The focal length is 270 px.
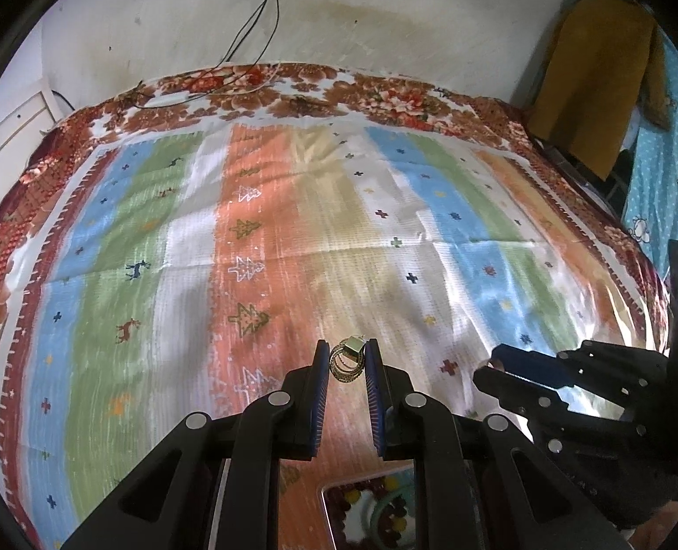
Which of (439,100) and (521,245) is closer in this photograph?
(521,245)

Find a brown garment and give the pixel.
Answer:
(596, 77)

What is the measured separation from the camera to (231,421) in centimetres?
7.0

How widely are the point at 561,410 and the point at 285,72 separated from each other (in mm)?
1000

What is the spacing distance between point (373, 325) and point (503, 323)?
0.183m

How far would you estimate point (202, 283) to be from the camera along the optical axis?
0.274 meters

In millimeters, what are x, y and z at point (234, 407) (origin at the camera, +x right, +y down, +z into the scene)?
(-91, 114, 200)

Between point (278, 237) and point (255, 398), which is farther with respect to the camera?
point (278, 237)

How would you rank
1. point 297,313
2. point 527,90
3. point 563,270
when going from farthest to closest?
point 527,90 → point 563,270 → point 297,313

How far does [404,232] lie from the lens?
0.370 metres

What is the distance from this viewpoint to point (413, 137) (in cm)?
62.7

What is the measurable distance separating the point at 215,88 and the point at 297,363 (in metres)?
0.847

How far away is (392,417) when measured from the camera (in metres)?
0.072

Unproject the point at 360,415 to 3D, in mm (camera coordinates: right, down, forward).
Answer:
(18, 125, 217)

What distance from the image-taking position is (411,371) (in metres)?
0.252

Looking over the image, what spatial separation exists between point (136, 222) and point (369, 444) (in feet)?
1.340

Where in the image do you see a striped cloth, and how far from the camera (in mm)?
(297, 239), 336 mm

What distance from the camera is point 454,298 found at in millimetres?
316

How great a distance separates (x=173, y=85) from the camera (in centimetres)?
60.1
